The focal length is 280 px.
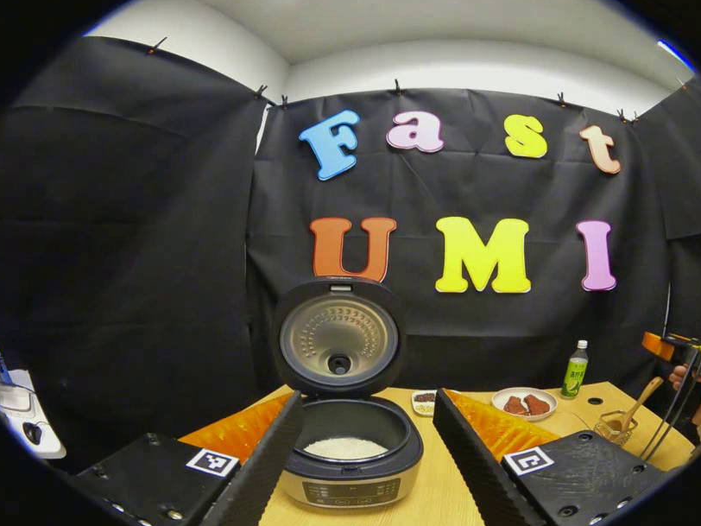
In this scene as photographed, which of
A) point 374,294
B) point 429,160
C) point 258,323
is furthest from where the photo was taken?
point 258,323

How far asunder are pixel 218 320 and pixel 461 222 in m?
0.95

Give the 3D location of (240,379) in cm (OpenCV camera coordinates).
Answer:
(-45.1, 51.3, 94.1)

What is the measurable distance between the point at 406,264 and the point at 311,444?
0.70 m

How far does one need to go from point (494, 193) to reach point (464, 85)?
0.63 metres

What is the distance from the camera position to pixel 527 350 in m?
0.77

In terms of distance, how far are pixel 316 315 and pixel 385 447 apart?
29.0 centimetres

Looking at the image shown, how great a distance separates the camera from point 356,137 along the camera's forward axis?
1003 millimetres

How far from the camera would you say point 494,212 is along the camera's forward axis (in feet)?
2.83

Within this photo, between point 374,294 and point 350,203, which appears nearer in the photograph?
point 374,294

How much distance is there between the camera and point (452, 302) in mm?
874

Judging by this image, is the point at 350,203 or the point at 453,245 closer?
the point at 453,245

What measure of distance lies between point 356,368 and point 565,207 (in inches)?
37.33

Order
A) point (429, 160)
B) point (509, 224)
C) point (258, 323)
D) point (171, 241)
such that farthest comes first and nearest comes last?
point (258, 323), point (429, 160), point (509, 224), point (171, 241)

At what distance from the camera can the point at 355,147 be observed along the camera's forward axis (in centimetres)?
100.1

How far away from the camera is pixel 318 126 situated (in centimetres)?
104.2

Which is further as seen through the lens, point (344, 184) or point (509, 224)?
point (344, 184)

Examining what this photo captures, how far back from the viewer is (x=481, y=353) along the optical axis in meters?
0.82

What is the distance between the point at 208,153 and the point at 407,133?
76.2 cm

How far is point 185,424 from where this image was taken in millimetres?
688

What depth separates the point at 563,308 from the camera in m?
0.73

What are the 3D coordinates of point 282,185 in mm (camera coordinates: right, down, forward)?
(-277, -355, 1048)

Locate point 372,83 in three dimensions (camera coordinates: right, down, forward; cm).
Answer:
(9.2, -120.5, 129.0)
